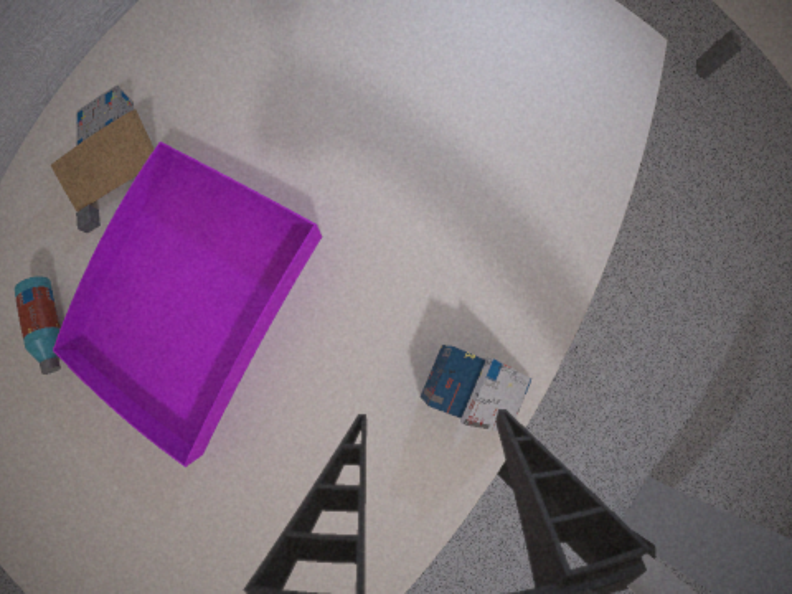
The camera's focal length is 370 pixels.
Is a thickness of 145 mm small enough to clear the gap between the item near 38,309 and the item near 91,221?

no

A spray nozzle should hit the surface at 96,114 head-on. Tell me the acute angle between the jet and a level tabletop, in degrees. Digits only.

90

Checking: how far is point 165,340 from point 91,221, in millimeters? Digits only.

193

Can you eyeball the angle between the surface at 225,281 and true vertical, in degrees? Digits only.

90

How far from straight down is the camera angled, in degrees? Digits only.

7

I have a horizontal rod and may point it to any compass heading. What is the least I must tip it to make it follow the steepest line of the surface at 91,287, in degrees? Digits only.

89

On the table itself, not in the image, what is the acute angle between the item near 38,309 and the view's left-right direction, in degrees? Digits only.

65

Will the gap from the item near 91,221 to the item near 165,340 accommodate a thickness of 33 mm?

yes

